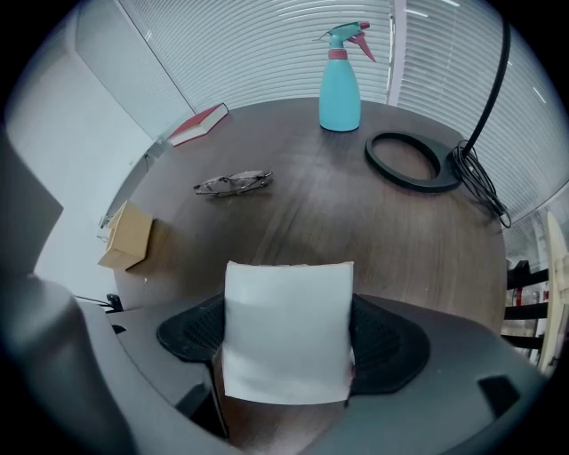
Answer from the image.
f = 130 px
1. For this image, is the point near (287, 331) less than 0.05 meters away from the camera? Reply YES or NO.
NO
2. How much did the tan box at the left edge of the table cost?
The photo doesn't show what the box cost, so I can't tell.
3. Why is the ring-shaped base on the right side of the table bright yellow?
It isn't yellow; it's black.
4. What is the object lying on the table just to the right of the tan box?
A pair of glasses.
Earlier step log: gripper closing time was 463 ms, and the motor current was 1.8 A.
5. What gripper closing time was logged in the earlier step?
The logged gripper closing time was 463 ms.
